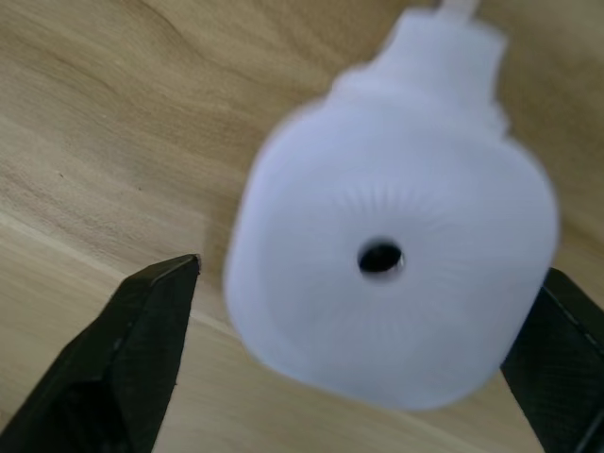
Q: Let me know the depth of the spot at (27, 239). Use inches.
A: 4.8 in
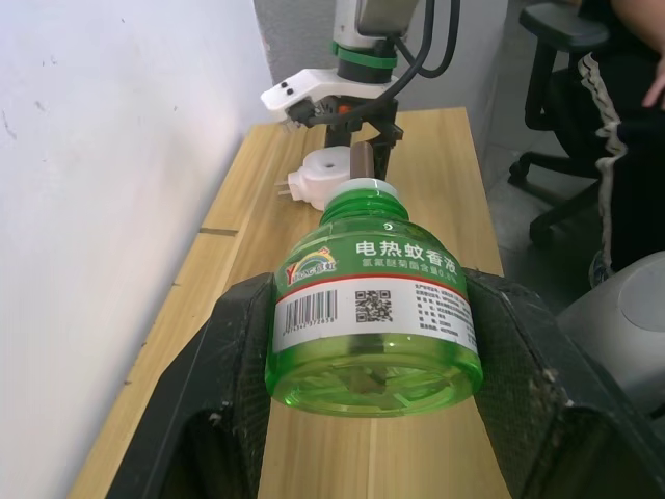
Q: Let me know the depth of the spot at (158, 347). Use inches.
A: 13.2 in
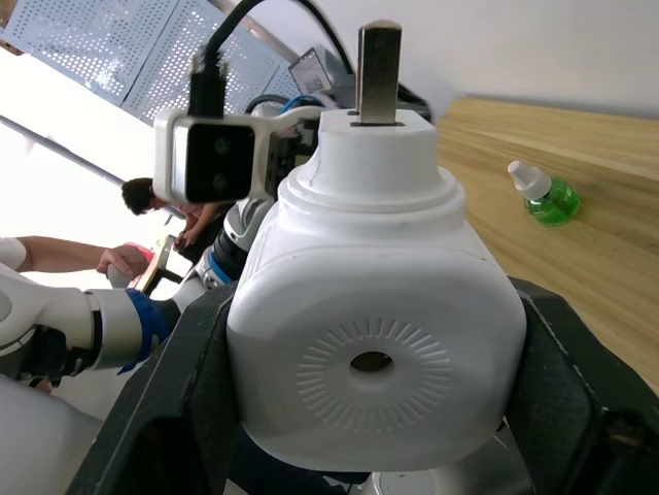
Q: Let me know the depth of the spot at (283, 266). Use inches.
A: 2.7 in
